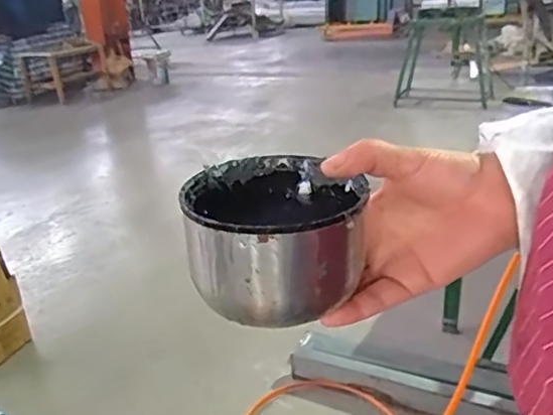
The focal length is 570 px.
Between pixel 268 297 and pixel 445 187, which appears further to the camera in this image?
pixel 445 187

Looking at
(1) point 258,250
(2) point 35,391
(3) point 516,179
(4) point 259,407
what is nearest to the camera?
(1) point 258,250

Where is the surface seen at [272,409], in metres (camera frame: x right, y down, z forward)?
(-0.013, 0.619, 1.747)

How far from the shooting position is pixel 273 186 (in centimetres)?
36.0

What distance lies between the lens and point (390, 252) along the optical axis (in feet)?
1.171

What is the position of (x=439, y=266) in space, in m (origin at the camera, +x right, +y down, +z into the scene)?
(0.094, 0.034, 0.334)

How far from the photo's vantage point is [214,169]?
34.2 cm

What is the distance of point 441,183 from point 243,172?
118mm

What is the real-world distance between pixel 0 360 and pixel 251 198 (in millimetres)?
2168

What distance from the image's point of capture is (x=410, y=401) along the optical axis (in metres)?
1.706

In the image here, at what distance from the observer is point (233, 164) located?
0.352m

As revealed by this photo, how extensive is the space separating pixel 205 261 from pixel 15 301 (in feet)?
7.141

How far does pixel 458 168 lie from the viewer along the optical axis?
0.328m

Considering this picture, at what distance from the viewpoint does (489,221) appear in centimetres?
32.5

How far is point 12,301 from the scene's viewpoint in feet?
7.202

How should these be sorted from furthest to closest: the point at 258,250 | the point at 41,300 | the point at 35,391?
the point at 41,300 → the point at 35,391 → the point at 258,250

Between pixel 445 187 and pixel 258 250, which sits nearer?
pixel 258 250

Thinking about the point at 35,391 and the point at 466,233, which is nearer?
the point at 466,233

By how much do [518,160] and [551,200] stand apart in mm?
75

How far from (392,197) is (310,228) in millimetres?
103

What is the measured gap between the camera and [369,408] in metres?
1.721

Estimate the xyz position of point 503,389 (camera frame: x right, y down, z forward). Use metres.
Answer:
(0.628, 0.504, 1.607)

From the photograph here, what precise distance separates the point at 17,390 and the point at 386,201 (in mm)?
2057
